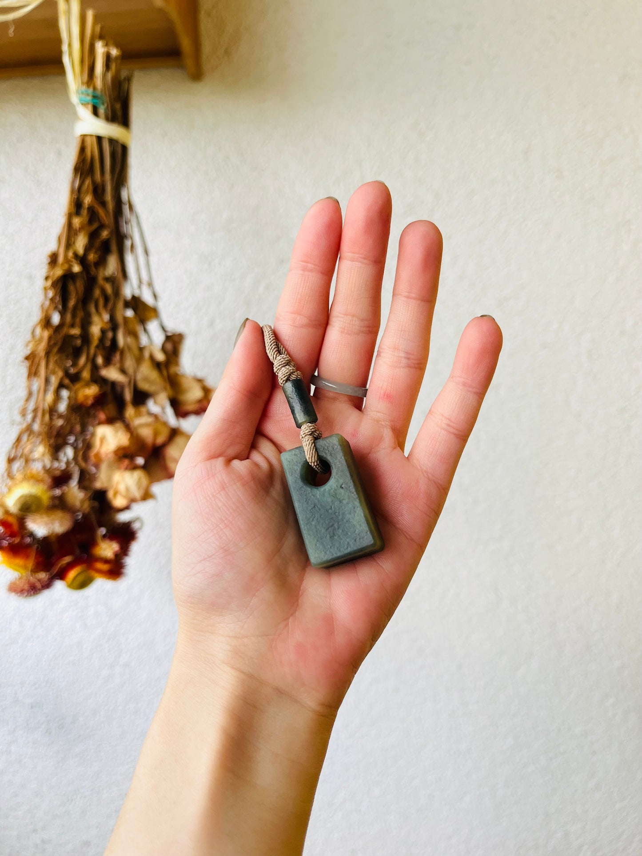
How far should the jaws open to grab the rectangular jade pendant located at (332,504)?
2.4 cm
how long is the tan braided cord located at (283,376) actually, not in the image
5.5 cm
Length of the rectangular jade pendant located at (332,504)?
4.1 cm
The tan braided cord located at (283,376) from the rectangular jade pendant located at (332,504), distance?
4.7 cm
